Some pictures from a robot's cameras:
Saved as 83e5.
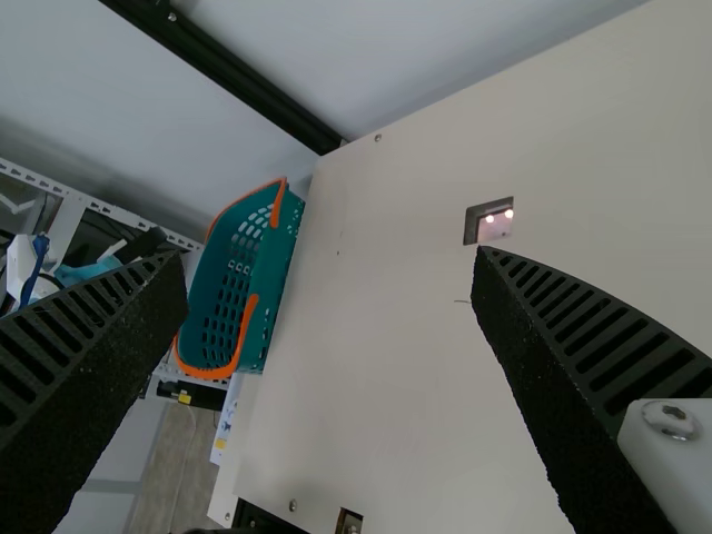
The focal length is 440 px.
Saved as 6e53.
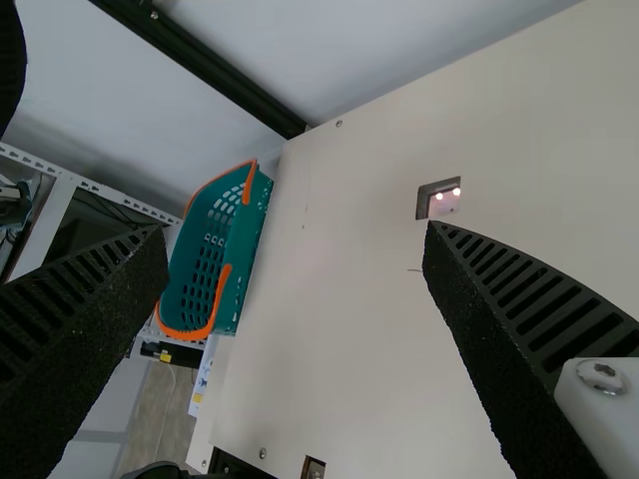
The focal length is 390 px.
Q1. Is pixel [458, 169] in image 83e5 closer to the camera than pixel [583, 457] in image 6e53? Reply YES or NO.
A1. NO

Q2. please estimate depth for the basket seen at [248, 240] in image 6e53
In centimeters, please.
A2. 75.0 cm

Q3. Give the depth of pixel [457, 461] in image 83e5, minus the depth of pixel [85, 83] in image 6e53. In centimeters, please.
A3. -44.7 cm

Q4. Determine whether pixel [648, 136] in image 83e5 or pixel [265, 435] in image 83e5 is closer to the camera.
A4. pixel [648, 136] in image 83e5

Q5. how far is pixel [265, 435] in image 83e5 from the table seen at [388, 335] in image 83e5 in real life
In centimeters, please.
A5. 26.6 cm

